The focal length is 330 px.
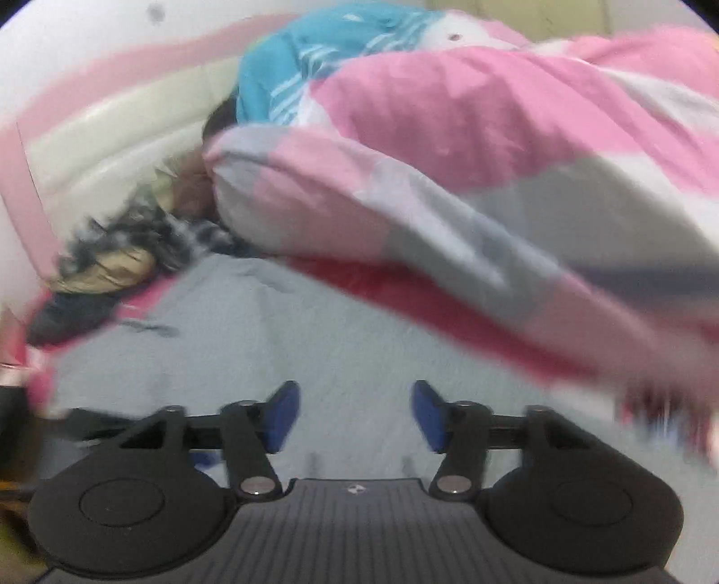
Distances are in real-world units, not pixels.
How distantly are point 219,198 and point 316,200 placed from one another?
239 millimetres

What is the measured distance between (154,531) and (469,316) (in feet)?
1.010

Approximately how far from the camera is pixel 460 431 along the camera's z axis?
0.269 feet

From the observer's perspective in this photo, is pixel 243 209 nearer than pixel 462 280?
No

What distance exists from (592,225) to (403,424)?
7.54 inches

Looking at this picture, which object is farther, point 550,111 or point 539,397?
point 539,397

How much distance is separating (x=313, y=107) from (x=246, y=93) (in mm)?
185

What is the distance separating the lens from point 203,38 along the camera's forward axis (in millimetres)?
786

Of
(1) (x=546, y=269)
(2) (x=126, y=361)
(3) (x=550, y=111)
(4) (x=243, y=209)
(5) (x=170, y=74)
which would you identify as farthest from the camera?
(5) (x=170, y=74)

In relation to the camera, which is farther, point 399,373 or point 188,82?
point 188,82

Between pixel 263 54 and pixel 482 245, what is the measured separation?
446mm

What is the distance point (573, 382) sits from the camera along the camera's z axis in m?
0.228

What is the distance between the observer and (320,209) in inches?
12.89

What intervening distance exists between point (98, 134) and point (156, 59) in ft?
1.027

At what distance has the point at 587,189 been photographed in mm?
163

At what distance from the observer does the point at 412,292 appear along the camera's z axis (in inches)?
13.84

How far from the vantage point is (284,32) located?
38.3 centimetres

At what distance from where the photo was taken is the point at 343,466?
0.213 metres

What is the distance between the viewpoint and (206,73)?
84.3 centimetres

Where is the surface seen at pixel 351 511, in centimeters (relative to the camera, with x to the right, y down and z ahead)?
(-0.1, 3.5, 5.1)

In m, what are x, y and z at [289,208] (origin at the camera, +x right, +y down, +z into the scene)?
(-0.072, -0.110, 0.353)

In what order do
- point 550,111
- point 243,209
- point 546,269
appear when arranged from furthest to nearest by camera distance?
point 243,209 → point 546,269 → point 550,111

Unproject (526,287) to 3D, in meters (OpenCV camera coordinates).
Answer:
(0.128, -0.016, 0.232)
